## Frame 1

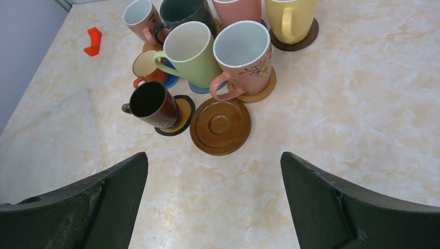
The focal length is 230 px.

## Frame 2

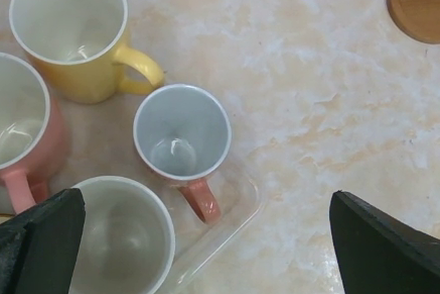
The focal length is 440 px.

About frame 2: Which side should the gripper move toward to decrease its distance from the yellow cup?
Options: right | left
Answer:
left
